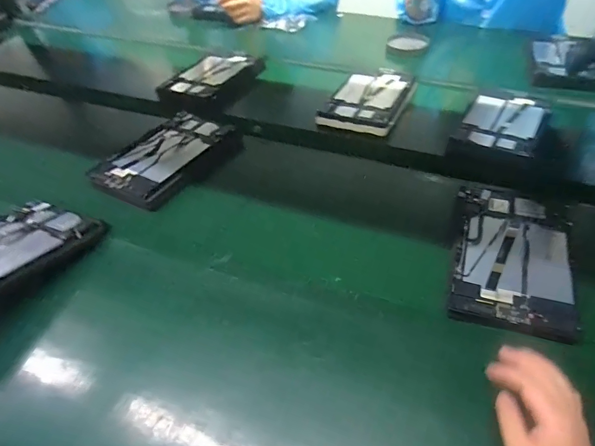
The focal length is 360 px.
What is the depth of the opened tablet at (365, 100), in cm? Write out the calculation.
Edges: (315, 123), (414, 79)
True size ≈ 23.8 cm
Size in pixels = √((414 - 315)² + (123 - 79)²) = 108 px
Depth = focal length · true size / size in pixels = 360 · 23.8 / 108 = 79.3 cm
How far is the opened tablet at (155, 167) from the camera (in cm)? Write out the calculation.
Edges: (116, 197), (227, 125)
True size ≈ 24.7 cm
Size in pixels = √((227 - 116)² + (197 - 125)²) = 132 px
Depth = focal length · true size / size in pixels = 360 · 24.7 / 132 = 67.4 cm
